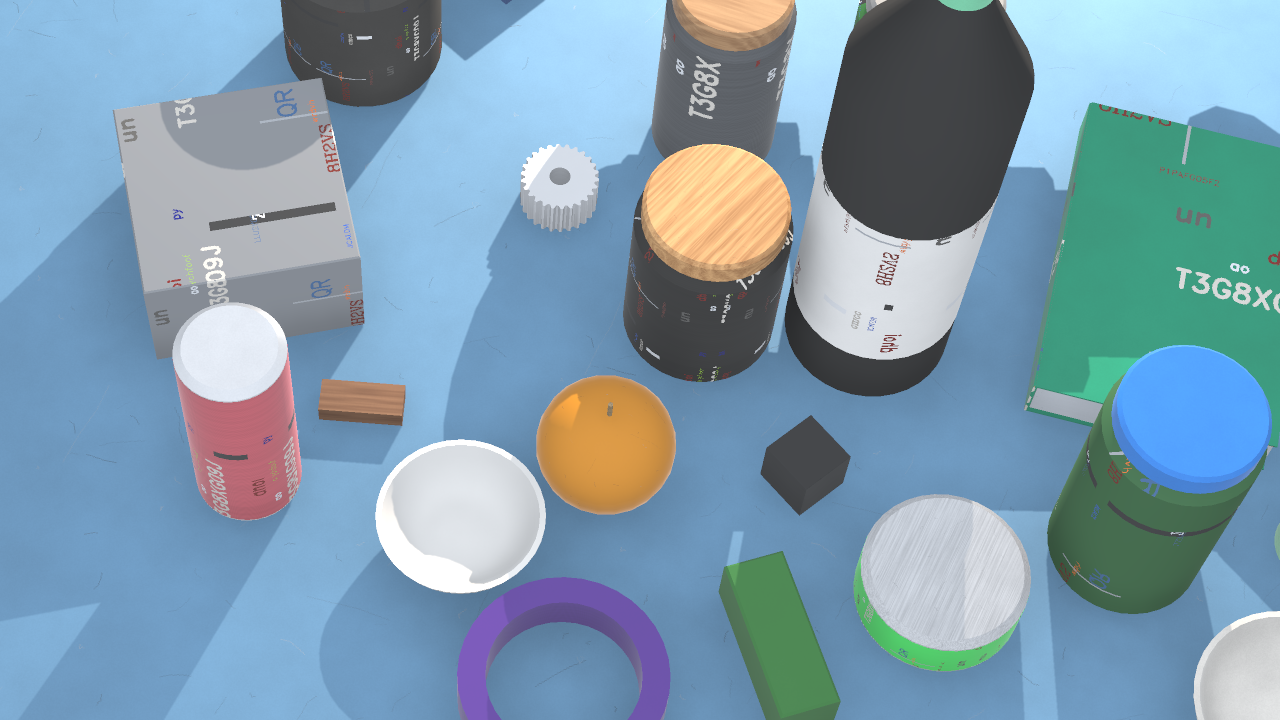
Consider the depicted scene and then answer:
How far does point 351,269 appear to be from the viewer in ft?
4.18

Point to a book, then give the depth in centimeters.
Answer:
(1159, 260), 134.6 centimeters

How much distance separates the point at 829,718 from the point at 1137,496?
187 millimetres

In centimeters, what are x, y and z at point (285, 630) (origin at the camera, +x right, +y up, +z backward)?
(-17.5, -13.4, -123.7)

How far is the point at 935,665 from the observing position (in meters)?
1.24

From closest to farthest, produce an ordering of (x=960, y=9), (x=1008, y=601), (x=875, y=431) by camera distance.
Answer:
(x=960, y=9), (x=1008, y=601), (x=875, y=431)

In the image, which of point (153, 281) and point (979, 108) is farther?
point (153, 281)

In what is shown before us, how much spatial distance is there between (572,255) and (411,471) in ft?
0.55

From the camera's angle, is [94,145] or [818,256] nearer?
[818,256]

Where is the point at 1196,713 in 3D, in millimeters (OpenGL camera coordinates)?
(270, -172, -1217)

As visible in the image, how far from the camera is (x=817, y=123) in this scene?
4.618 ft

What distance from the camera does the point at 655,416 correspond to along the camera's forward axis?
124.3 cm

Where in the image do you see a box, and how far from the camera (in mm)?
(241,209), 1275 mm

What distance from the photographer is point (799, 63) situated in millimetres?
1427

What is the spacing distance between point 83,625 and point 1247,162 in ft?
2.20

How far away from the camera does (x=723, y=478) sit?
4.246 ft

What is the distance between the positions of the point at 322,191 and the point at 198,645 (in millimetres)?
239

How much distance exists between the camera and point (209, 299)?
1.27m

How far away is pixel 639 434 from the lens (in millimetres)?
1234
